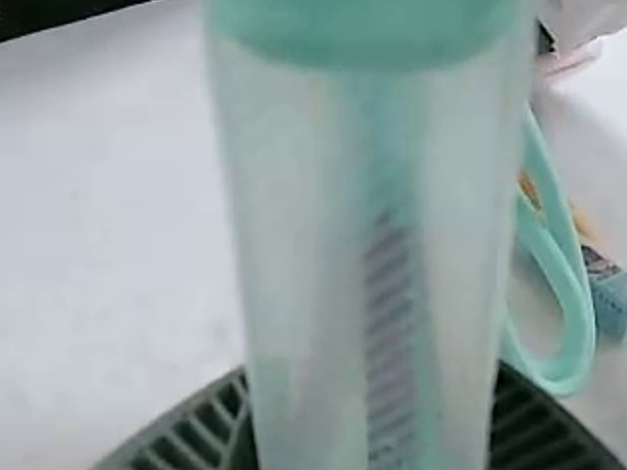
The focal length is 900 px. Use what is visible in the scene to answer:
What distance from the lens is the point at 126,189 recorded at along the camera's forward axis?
389mm

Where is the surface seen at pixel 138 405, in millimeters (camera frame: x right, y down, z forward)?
(-57, 56, 301)

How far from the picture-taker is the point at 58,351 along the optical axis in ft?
1.063

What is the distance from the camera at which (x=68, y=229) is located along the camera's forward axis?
1.225 feet

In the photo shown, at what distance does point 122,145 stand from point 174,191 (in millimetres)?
46

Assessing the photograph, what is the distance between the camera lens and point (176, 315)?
0.329 metres

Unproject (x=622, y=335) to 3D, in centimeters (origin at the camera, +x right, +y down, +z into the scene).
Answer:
(10.8, 3.5, 31.3)

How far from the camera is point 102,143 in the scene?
0.416 metres

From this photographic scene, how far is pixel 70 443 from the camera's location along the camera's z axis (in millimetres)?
293

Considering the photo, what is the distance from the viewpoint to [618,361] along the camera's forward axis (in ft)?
1.010

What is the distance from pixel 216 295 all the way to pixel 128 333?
0.111 ft

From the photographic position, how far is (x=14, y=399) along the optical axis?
1.018ft

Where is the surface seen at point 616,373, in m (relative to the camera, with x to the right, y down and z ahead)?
(0.102, 0.046, 0.302)

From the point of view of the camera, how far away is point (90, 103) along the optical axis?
17.38 inches
